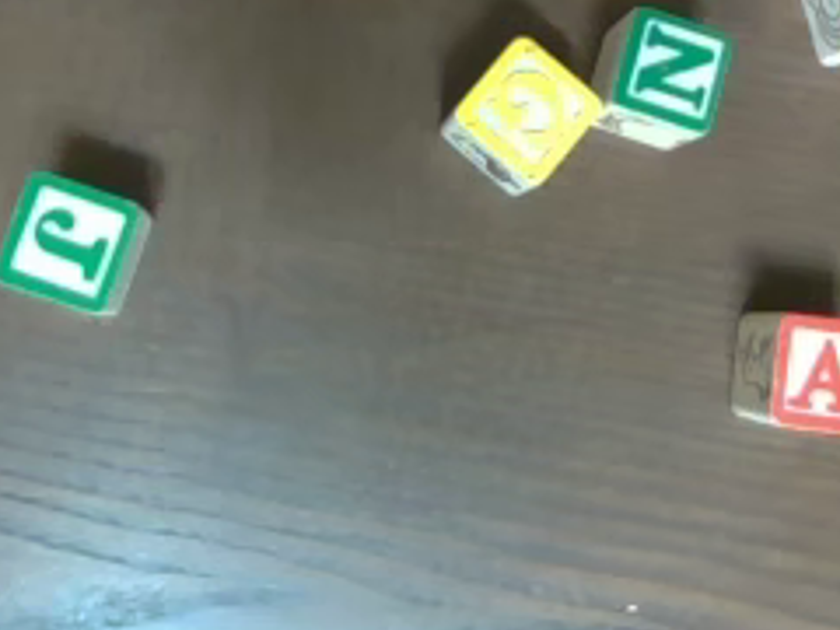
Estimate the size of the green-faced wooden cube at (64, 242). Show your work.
Real span ≈ 3.2 cm
Edges: (13, 225), (136, 266)
Span in pixels = sqrt((136 - 13)^2 + (266 - 225)^2) = 130 px
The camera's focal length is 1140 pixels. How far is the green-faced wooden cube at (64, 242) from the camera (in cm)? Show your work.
Distance from the camera = focal length * real span / span in pixels = 1140 * 3.2 / 130 = 28.1 cm
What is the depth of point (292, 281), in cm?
32.5
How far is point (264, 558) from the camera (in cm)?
31.7
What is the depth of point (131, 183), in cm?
32.3
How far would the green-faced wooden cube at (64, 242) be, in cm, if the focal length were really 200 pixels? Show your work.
Distance from the camera = focal length * real span / span in pixels = 200 * 3.2 / 130 = 4.9 cm
